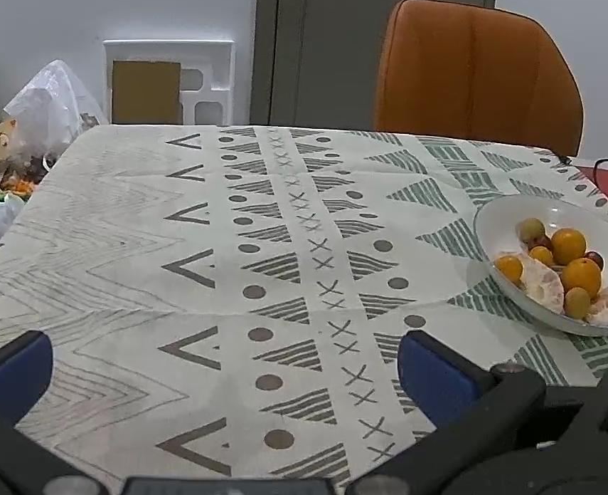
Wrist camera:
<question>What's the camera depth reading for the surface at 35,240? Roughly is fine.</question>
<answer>approx. 43 centimeters</answer>
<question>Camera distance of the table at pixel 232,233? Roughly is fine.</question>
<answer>approx. 47 centimeters</answer>
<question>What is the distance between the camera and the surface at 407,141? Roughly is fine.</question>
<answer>approx. 69 centimeters</answer>
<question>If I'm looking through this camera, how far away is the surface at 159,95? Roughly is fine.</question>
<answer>approx. 173 centimeters</answer>
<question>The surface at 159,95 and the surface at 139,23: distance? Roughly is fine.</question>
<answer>approx. 27 centimeters</answer>
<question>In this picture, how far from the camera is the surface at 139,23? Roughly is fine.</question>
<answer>approx. 163 centimeters</answer>
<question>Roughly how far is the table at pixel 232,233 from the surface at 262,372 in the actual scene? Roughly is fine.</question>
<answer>approx. 16 centimeters</answer>
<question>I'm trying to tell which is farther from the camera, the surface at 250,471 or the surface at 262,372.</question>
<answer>the surface at 262,372</answer>
